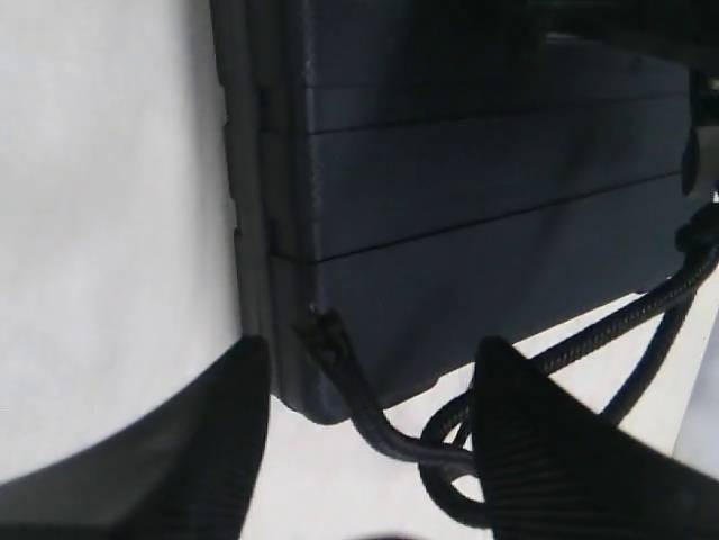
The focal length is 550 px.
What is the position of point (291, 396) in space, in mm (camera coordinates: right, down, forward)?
(-22, 50, 186)

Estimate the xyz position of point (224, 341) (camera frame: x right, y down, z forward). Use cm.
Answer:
(-4.9, 3.5, 20.5)

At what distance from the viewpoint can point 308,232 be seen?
0.534 feet

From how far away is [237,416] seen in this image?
9.2 centimetres

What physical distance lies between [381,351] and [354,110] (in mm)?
81

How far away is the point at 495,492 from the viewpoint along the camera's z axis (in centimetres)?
10.3

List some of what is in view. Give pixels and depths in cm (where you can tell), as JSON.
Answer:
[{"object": "cord", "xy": [388, 432]}, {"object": "case", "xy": [472, 191], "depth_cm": 19.7}]

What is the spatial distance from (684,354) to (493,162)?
0.433 m

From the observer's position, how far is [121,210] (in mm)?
171

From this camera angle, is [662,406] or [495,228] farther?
[662,406]

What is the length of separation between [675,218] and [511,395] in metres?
0.249

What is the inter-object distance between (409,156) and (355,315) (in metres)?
0.054

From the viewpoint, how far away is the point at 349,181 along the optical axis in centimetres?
16.5

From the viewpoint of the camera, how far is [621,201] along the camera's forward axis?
0.259 meters

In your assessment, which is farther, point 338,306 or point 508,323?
point 508,323

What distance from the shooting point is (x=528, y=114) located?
0.205 meters

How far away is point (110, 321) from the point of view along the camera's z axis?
0.177 m

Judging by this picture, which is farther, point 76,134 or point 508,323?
point 508,323
